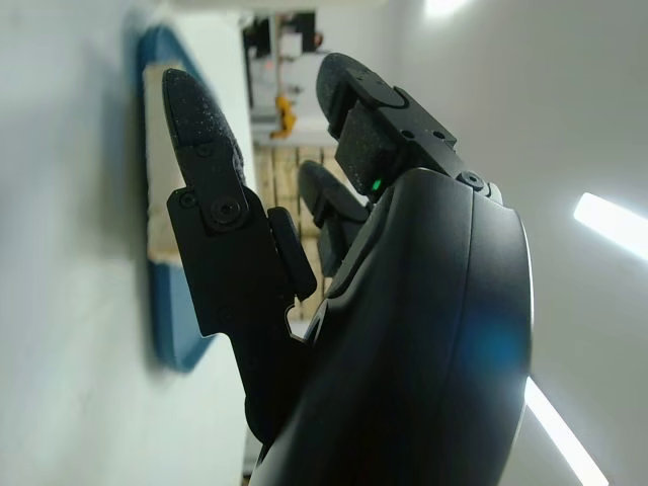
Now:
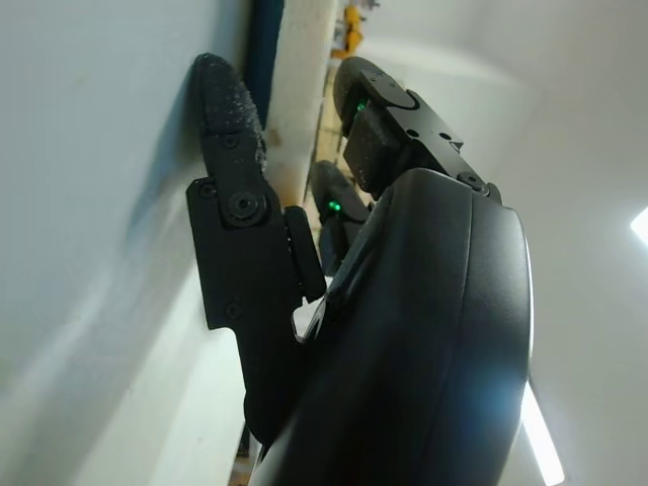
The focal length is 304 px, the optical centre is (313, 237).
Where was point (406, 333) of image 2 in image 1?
on the gripper
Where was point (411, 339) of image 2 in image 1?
on the gripper
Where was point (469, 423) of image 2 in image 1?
on the gripper
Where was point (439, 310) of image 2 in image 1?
on the gripper
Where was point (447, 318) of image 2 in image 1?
on the gripper
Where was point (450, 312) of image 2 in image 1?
on the gripper
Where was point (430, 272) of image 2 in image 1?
on the gripper
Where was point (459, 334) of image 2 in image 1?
on the gripper
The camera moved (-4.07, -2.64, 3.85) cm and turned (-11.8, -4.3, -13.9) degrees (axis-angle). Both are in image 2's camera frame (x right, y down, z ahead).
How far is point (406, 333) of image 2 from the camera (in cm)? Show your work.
Same point in image 1: it moves with the camera, so can't triangulate
Depth ≈ 5.3 cm
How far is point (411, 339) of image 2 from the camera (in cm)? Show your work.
Same point in image 1: it moves with the camera, so can't triangulate
Depth ≈ 5.3 cm
